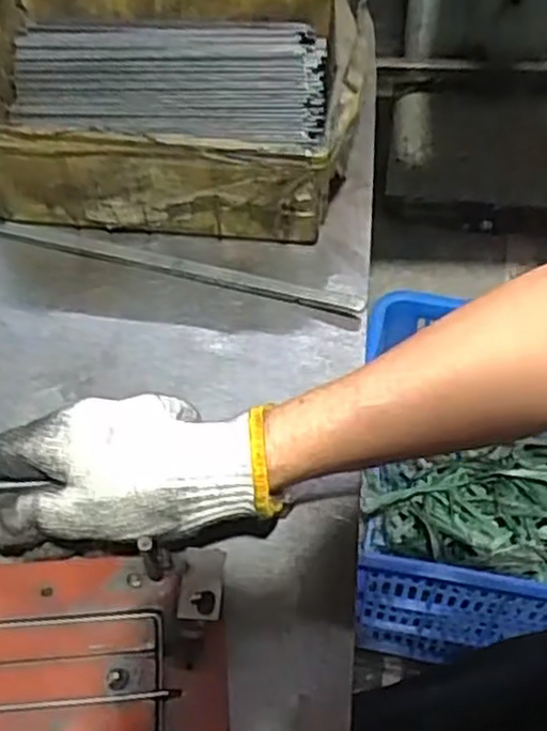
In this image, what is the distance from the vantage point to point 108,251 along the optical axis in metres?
0.520

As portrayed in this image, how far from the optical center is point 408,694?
1.587 feet

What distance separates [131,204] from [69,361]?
11.3 centimetres

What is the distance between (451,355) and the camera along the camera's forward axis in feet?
1.180

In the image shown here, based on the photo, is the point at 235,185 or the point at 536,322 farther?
the point at 235,185

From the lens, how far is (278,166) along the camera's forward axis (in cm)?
47.4

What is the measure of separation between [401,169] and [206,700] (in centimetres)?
135.1

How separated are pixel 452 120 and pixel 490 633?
42.02 inches

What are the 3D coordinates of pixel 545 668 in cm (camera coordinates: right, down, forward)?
(16.2, 18.0, 43.3)

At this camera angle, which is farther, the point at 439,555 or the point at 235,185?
the point at 439,555

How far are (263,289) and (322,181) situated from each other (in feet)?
0.239

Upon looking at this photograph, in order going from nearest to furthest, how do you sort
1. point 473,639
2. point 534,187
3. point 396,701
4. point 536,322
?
point 536,322, point 396,701, point 473,639, point 534,187

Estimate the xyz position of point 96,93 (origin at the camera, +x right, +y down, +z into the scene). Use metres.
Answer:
(-0.116, -0.177, 0.558)

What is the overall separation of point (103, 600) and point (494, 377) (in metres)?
0.215

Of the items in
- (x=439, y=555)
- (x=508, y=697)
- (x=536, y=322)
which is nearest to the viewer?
(x=536, y=322)

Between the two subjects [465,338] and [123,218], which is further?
[123,218]

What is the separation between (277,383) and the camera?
0.465 meters

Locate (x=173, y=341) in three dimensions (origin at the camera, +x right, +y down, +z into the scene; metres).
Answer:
(-0.060, -0.013, 0.482)

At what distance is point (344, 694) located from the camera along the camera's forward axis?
14.11 inches

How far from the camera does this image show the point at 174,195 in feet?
1.673

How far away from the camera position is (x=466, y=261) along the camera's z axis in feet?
4.881

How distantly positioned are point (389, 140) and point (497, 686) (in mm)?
1327

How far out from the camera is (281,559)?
1.302ft
